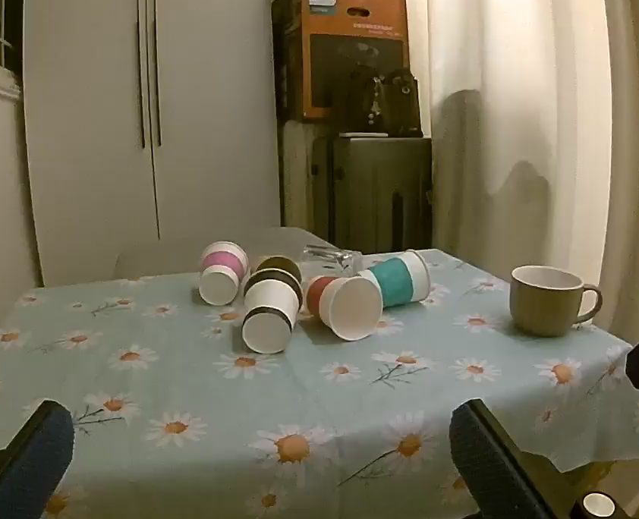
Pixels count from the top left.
<question>Which is the closer of the two, the curtain @ <603, 33> or the white wardrobe @ <148, 71>? Answer in JSON.</question>
<answer>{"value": "curtain"}</answer>
<question>Looking at this photo, is the beige mug @ <550, 299> farther from the camera than the light-blue daisy tablecloth @ <231, 413>? Answer in JSON.</question>
<answer>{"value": true}</answer>
<question>Estimate how far the beige mug @ <550, 299> lies from the light-blue daisy tablecloth @ <231, 413> in the physical scene. Answer in inches. Answer in JSON.</question>
<answer>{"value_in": 15.1}</answer>
